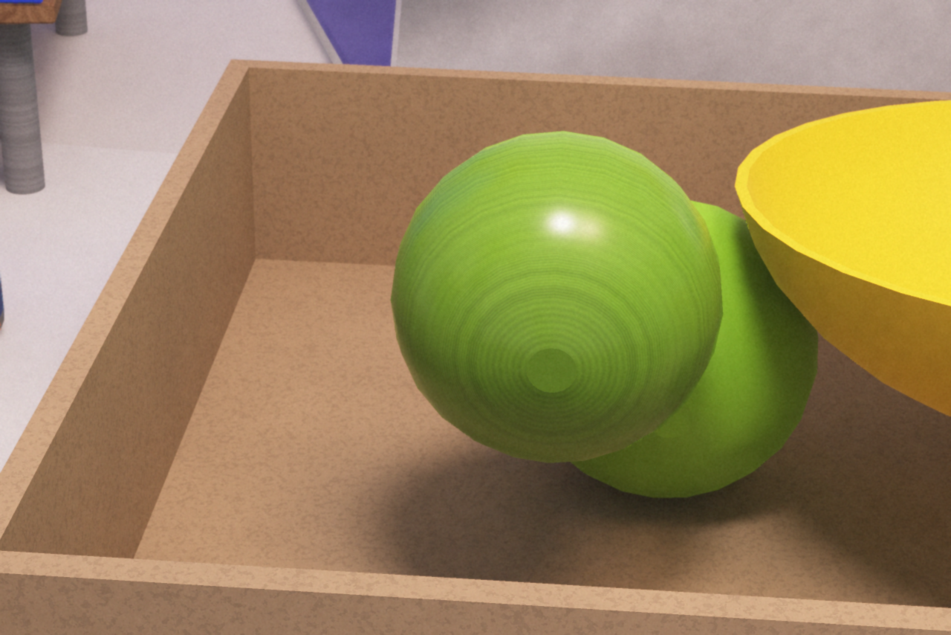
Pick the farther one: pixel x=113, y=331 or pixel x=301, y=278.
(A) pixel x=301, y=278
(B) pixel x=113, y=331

A

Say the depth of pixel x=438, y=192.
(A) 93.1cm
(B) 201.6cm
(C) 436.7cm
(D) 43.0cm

D

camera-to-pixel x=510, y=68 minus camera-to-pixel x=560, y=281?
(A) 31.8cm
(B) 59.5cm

A

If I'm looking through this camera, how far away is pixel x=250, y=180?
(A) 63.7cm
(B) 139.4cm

A

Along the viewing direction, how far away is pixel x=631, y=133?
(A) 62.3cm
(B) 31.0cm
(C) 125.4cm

A

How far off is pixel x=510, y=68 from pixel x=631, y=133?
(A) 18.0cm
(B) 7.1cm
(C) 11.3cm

C

